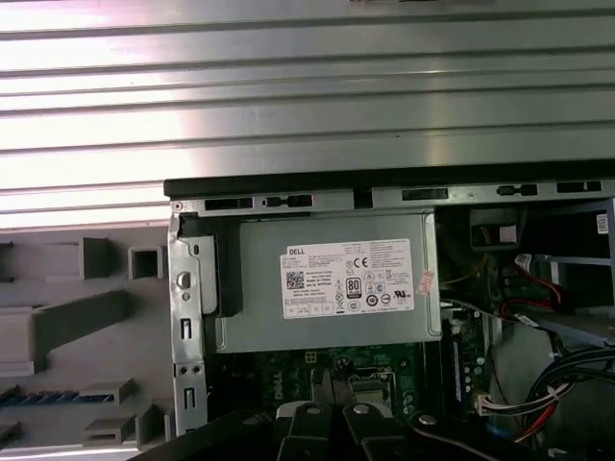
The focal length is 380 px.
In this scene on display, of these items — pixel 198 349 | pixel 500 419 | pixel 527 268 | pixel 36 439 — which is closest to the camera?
pixel 198 349

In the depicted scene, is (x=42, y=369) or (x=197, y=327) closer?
(x=197, y=327)

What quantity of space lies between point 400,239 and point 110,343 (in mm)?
304

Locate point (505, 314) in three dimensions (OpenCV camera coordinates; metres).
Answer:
(0.180, 0.071, 0.340)

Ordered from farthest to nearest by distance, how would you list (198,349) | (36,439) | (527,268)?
(36,439) → (527,268) → (198,349)

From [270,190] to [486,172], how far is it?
12.4cm

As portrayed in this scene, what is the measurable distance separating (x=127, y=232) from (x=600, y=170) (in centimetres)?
38.4

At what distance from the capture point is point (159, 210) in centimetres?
38.2

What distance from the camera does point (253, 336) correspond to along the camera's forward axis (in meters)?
0.222

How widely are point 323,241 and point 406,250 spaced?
0.050m

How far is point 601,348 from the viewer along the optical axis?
0.296m

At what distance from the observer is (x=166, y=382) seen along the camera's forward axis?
371mm

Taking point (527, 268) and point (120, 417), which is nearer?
point (527, 268)

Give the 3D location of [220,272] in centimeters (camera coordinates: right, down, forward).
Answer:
(-4.8, 2.0, 21.3)

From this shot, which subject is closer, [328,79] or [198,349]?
[198,349]

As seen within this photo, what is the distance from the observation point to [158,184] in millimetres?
382

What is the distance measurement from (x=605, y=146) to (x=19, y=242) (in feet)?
1.983

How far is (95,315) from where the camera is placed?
1.045 ft

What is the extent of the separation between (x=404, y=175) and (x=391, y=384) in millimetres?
229

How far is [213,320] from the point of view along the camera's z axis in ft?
0.722

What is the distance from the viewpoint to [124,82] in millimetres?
385

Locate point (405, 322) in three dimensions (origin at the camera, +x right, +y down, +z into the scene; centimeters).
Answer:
(5.8, 5.1, 22.4)

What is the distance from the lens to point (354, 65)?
39.1cm
